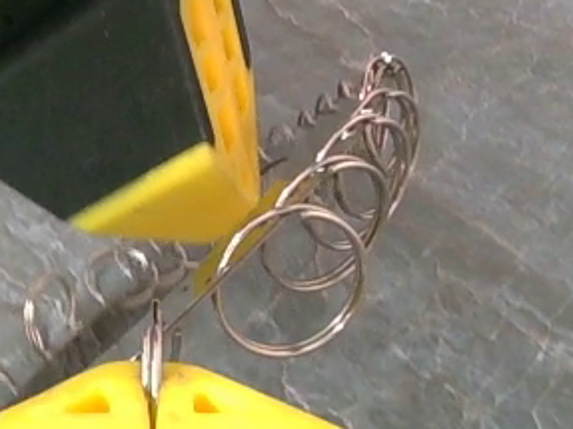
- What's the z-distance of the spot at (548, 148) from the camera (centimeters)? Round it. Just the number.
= 28
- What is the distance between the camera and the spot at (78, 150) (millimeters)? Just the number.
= 140
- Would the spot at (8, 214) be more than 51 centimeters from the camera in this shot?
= Nope
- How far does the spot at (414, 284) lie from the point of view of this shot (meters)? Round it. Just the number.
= 0.24
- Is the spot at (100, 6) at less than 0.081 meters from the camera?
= Nope
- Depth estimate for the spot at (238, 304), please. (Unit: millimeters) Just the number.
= 238
